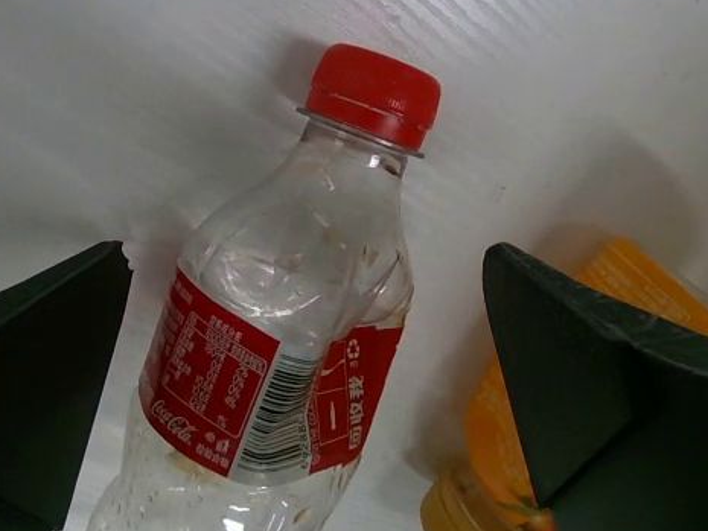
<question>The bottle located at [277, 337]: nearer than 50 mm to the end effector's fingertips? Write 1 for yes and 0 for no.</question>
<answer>1</answer>
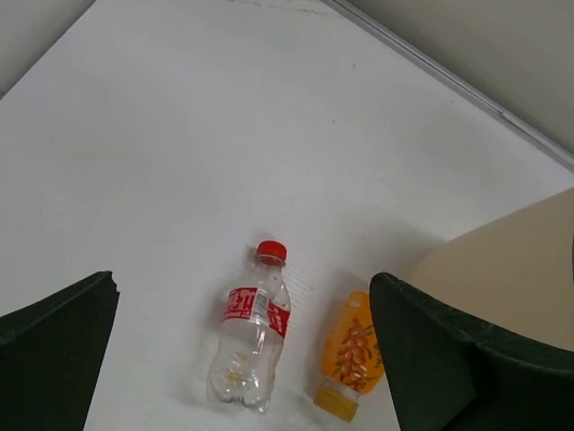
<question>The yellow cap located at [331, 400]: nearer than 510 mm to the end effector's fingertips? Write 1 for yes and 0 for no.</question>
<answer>1</answer>
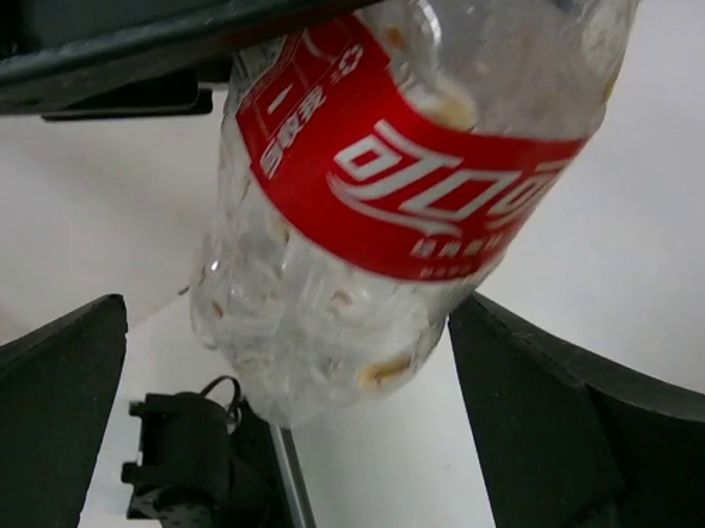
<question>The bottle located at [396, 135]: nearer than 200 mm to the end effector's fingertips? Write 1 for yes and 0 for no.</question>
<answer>1</answer>
